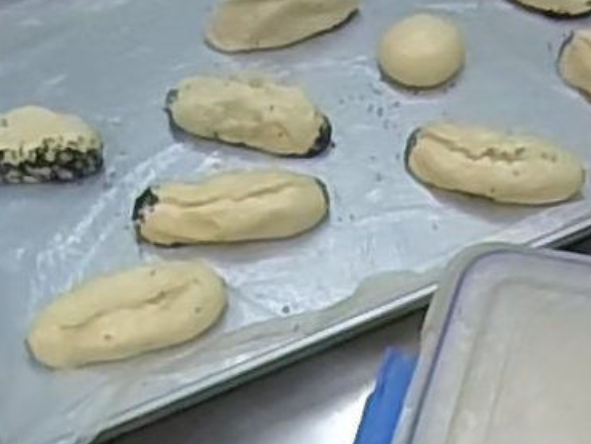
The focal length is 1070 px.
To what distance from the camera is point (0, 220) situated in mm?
702

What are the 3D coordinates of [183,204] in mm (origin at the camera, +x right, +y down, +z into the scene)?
(-70, -11, 671)

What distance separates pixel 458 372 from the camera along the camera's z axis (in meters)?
0.497

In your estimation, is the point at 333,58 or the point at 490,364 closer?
the point at 490,364

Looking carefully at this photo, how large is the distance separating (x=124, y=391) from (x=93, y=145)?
207mm

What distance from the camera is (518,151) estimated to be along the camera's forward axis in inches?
26.41

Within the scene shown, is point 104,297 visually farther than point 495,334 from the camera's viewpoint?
Yes

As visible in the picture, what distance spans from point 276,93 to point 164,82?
0.344 ft

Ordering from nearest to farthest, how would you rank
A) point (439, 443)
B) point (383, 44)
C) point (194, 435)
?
point (439, 443)
point (194, 435)
point (383, 44)

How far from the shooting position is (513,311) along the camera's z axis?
511 mm

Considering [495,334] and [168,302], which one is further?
[168,302]

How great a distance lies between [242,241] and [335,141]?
11.1cm

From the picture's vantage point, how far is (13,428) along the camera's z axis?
0.608 metres

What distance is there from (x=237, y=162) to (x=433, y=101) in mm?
146

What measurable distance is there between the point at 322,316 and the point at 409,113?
7.56 inches

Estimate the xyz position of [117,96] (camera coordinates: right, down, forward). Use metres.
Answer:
(-0.126, -0.088, 0.769)

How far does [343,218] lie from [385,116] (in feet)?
0.305

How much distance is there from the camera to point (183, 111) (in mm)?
727

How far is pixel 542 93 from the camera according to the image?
74.6cm

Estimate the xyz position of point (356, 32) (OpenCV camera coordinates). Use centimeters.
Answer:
(4.5, -14.0, 80.0)

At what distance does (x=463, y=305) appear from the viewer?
51.6 cm

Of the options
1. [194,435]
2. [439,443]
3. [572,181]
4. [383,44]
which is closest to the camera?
[439,443]

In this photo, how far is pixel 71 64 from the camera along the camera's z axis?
79.0 centimetres
